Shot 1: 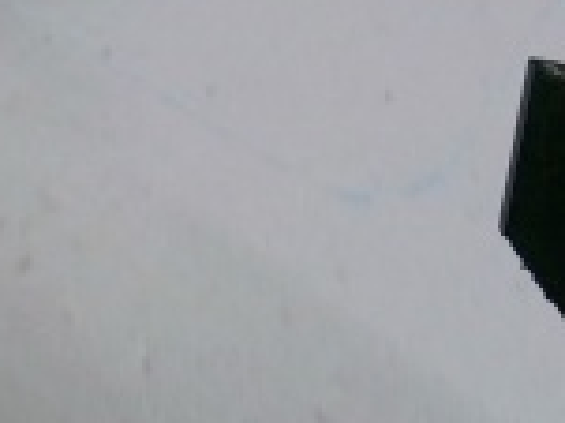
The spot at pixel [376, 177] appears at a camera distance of 25.4 cm.
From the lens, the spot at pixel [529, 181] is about 11.3 cm away.
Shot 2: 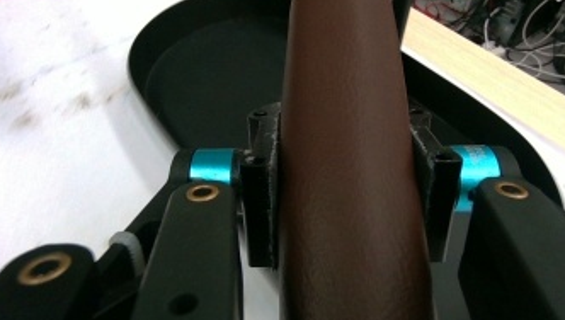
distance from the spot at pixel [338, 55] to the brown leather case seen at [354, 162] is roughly 3.3 cm
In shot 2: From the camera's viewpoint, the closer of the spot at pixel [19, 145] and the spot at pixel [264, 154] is the spot at pixel [264, 154].
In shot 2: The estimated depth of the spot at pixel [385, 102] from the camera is 9.5 cm.
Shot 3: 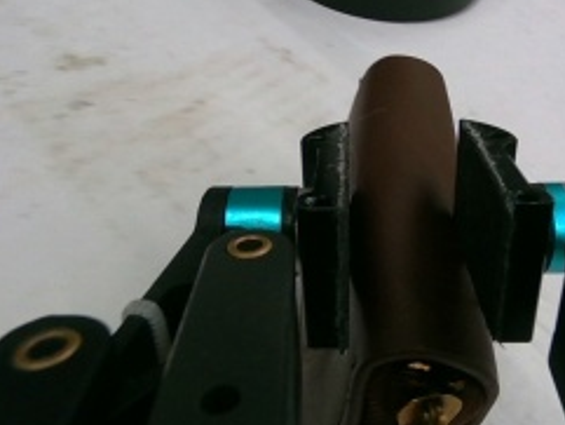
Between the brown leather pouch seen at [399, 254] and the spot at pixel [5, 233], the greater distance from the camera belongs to the spot at pixel [5, 233].
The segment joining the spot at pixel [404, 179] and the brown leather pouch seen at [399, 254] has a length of 2.7 cm.
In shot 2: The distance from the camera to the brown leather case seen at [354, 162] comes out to 8.6 cm.
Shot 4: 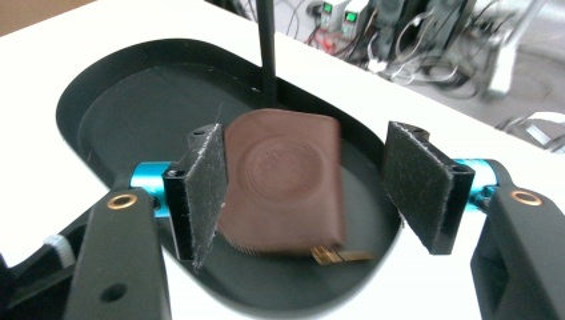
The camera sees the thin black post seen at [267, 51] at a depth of 21.6 cm.
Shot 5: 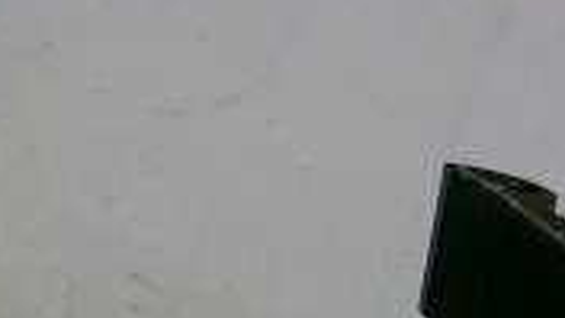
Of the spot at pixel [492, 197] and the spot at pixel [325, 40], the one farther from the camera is the spot at pixel [325, 40].
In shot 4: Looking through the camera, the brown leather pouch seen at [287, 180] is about 18.2 cm away.
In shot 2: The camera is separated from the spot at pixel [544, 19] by 121.4 cm.
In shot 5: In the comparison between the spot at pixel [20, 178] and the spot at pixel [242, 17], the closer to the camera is the spot at pixel [20, 178].
